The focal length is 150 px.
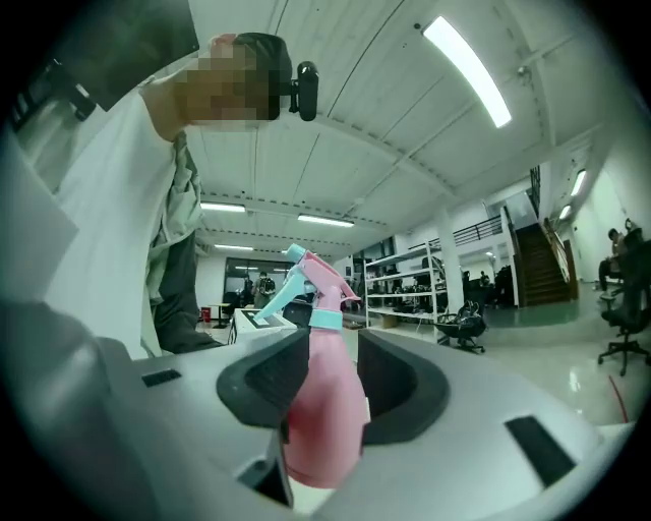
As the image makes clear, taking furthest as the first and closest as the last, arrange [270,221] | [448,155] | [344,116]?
[270,221], [448,155], [344,116]

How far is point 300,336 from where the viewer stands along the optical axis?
0.093 metres

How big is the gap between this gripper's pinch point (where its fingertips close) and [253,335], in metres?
0.095

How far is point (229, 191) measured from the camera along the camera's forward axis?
244.9 cm

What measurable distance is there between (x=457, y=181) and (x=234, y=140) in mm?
3584

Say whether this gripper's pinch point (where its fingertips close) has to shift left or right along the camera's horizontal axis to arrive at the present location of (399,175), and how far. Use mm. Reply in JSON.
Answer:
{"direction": "right", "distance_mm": 1129}

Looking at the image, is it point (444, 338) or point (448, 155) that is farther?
point (444, 338)

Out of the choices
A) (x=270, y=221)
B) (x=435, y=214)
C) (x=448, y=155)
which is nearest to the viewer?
(x=448, y=155)

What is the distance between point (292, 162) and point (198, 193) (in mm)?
2113

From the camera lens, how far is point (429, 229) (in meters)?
3.595

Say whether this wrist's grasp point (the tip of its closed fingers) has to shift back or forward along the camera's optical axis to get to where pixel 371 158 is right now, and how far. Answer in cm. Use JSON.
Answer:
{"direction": "forward", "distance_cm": 180.0}

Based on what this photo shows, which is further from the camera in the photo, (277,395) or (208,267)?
(208,267)

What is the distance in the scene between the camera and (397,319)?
3371 millimetres

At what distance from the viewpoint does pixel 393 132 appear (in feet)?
4.860

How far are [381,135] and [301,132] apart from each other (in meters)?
0.964

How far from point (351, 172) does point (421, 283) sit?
2.470 meters

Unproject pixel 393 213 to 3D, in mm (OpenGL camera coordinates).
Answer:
(1465, 971, -3355)

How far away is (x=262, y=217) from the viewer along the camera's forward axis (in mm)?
3377

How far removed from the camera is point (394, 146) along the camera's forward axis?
1.675 m

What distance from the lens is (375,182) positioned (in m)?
2.416

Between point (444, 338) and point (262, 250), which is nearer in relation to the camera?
point (444, 338)

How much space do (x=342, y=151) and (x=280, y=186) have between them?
123.9 centimetres

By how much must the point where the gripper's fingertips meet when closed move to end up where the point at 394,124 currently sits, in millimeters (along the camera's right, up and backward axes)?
(744, 1550, -1269)

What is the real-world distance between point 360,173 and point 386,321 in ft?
10.376

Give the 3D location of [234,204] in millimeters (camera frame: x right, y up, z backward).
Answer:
(-1759, 944, -2504)

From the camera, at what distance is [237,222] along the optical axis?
3517 mm

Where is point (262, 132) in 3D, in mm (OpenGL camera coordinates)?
(-790, 1446, -1453)
